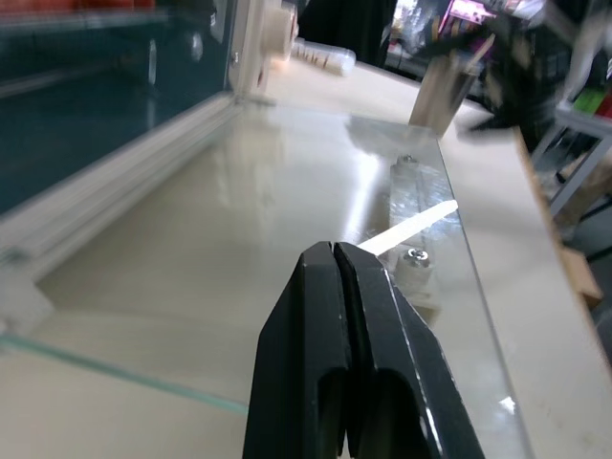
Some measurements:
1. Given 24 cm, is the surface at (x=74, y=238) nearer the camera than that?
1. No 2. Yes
2
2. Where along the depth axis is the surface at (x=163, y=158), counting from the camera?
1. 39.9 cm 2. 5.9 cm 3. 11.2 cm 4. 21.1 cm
4
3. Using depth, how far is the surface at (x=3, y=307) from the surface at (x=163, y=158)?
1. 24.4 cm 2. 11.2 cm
2
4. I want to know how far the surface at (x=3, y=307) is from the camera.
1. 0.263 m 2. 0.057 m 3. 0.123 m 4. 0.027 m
3
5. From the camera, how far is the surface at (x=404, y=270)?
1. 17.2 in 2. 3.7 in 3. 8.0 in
3
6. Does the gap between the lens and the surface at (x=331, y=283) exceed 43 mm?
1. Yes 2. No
1
